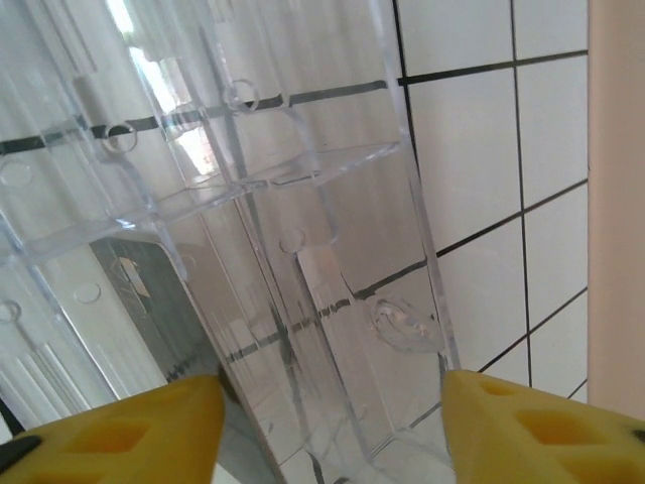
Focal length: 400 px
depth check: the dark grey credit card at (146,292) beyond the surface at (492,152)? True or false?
false
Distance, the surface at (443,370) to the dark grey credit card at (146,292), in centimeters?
19.5 cm
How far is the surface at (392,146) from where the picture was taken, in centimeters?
20.6 cm
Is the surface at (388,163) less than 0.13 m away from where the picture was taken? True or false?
false
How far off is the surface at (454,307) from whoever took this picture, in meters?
0.253 m
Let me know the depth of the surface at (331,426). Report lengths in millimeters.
209 mm
